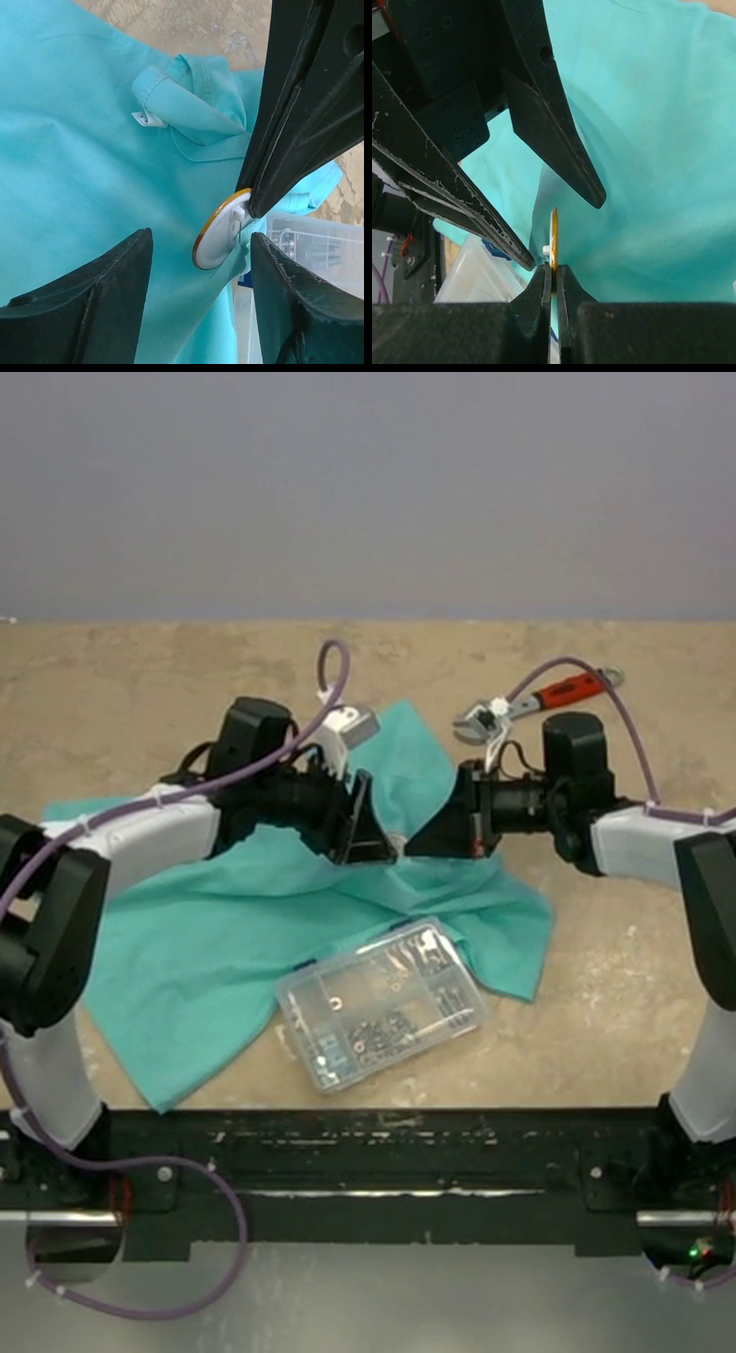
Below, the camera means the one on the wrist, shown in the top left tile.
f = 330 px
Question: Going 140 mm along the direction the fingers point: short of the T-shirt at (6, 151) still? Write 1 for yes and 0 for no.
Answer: 0

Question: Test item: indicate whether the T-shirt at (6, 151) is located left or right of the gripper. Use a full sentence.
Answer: Relative to the gripper, the T-shirt at (6, 151) is on the left.

